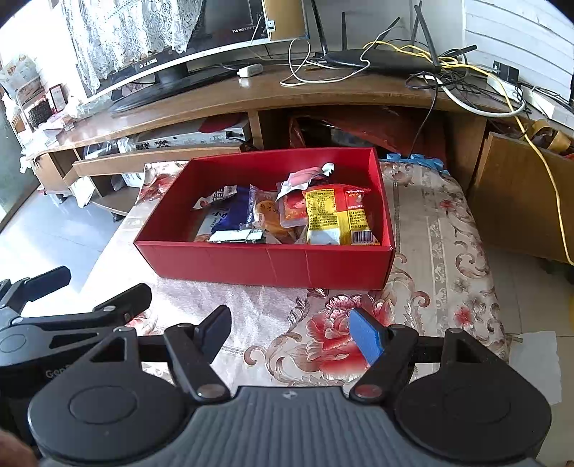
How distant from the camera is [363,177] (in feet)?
1.218

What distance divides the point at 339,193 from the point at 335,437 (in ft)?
0.832

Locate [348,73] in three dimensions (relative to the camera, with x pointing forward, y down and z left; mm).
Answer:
(421, -334, -112)

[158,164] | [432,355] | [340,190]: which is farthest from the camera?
[158,164]

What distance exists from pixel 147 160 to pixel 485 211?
2.308ft

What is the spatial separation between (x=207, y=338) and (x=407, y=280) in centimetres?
24.3

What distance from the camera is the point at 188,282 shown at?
0.317m

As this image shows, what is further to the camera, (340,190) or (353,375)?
(340,190)

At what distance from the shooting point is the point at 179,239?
35.9cm

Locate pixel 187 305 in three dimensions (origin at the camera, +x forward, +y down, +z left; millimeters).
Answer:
(296, 66, 122)

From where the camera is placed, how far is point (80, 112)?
2.396 feet

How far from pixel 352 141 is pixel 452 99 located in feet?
0.749

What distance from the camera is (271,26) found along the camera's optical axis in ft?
1.432

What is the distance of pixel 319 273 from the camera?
0.264 meters

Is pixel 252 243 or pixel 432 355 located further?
pixel 252 243

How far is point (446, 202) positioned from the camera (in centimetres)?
34.0

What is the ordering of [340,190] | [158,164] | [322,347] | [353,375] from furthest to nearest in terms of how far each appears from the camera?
[158,164]
[340,190]
[322,347]
[353,375]

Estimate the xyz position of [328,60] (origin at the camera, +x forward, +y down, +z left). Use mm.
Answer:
(463, -403, -82)

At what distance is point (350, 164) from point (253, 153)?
141mm

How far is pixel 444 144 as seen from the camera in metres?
0.482

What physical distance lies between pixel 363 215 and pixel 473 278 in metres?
0.157

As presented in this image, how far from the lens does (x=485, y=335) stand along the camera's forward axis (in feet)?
0.707

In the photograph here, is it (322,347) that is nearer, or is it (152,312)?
(322,347)
